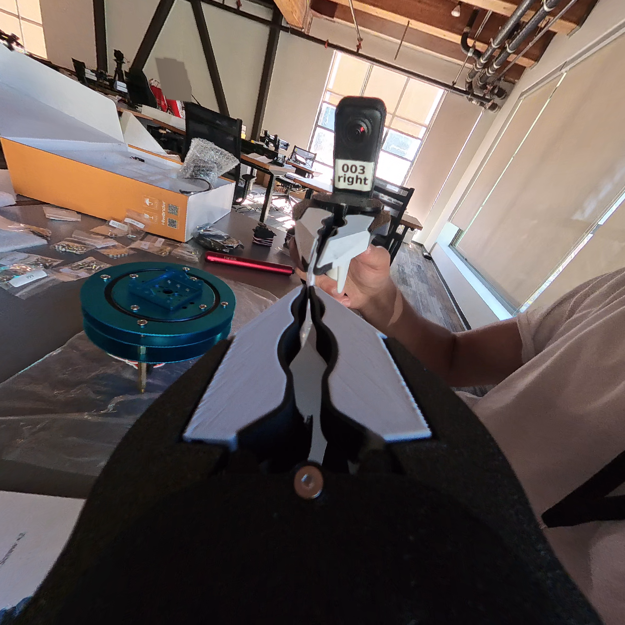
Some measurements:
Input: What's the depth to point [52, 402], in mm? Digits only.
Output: 201
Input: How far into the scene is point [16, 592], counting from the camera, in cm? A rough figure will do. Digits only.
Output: 13
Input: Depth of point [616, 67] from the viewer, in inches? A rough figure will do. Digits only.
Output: 87
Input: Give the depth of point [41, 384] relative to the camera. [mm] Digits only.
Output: 209
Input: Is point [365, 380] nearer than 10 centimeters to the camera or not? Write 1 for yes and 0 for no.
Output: 1
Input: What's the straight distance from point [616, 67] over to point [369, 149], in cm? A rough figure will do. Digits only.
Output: 372
